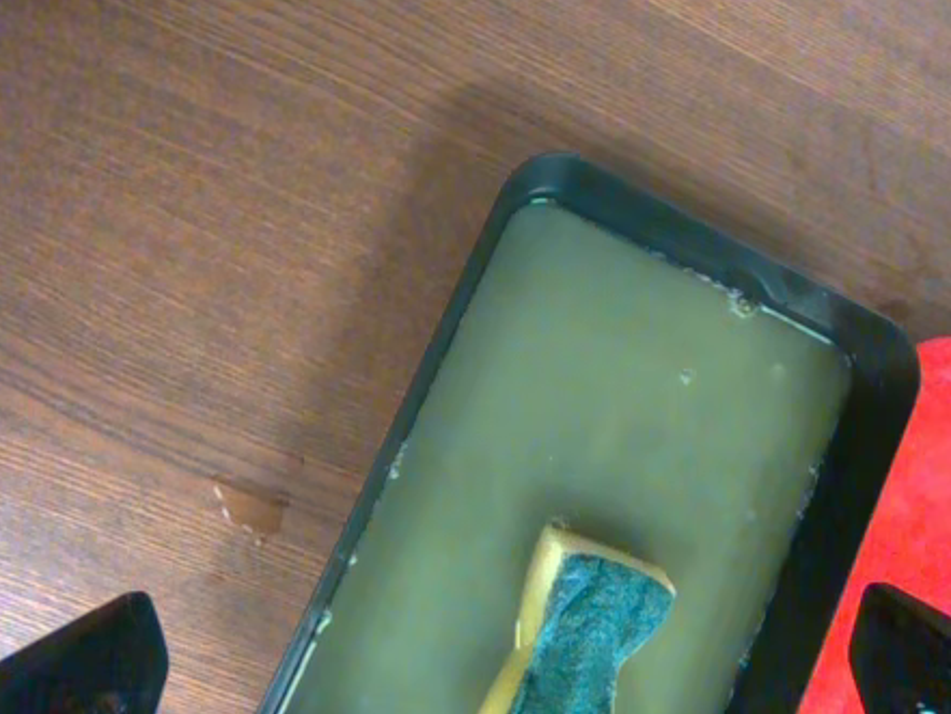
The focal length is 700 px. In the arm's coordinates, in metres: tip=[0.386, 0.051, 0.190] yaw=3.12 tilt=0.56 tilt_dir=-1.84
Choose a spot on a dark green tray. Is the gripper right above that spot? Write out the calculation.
Dark green tray: at (469, 357)
Spot straight below the gripper: (437, 499)
Error right in the image ~ 0.012 m
Error up in the image ~ 0.059 m
Image right, in the arm's axes = (cos(yaw), sin(yaw)) = (cos(3.12), sin(3.12)) = (-1.000, 0.022)
Image up, in the arm's axes = (-sin(yaw), cos(yaw)) = (-0.022, -1.000)
Move = error right * image right + error up * image up = 0.012 * (-1.000, 0.022) + 0.059 * (-0.022, -1.000) = (-0.013, -0.059) m
Goal = tip + move = (0.386, 0.051) + (-0.013, -0.059) = (0.373, -0.008) m
Distance to move = sqrt((-0.013)**2 + (-0.059)**2) = 0.060 m
Lined up (within 0.02 m)? 0.060 >= 0.02, so no
